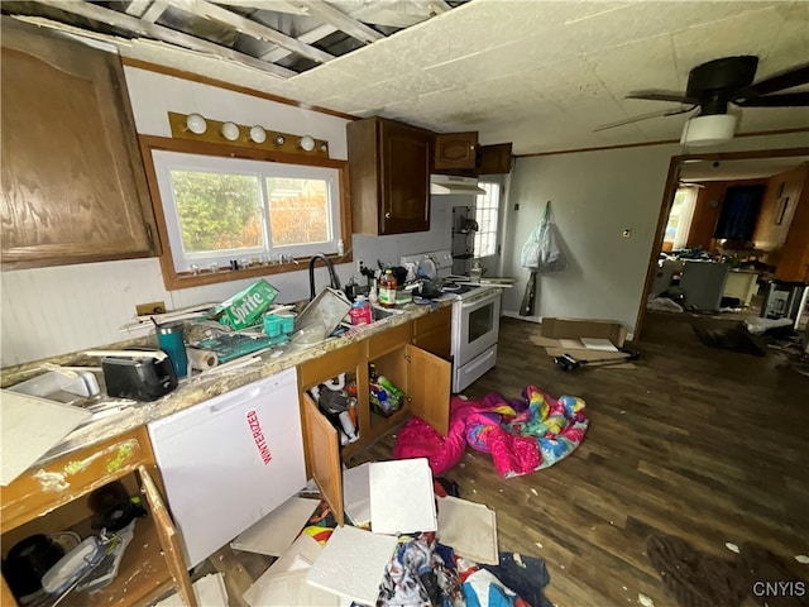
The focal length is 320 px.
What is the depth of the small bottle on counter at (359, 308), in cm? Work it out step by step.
Edges: (361, 294), (361, 325)
Real size ~ 18.7 cm
Apparent size = 325 - 294 = 31 px
Distance = focal length * real size / apparent size = 320 * 18.7 / 31 = 193.0 cm
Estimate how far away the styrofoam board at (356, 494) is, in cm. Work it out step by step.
Edges: (356, 466), (357, 525)
Real size ~ 32.9 cm
Apparent size = sqrt((357 - 356)**2 + (525 - 466)**2) = 59 px
Distance = focal length * real size / apparent size = 320 * 32.9 / 59 = 178.4 cm
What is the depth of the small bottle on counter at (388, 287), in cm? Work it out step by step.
Edges: (388, 268), (387, 306)
Real size ~ 26.2 cm
Apparent size = sqrt((388 - 387)**2 + (306 - 268)**2) = 38 px
Distance = focal length * real size / apparent size = 320 * 26.2 / 38 = 220.6 cm
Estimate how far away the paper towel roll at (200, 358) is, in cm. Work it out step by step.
Edges: (187, 356), (218, 363)
Real size ~ 13.3 cm
Apparent size = sqrt((218 - 187)**2 + (363 - 356)**2) = 32 px
Distance = focal length * real size / apparent size = 320 * 13.3 / 32 = 133.0 cm
